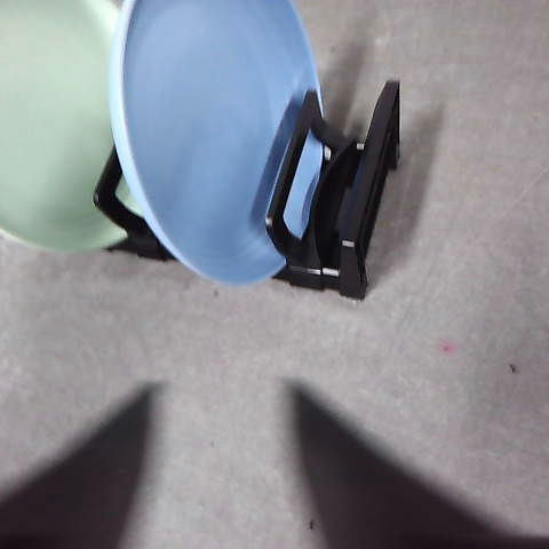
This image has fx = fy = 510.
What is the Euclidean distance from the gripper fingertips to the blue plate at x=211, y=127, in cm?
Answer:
~22.6 centimetres
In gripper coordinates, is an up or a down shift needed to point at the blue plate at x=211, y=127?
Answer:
up
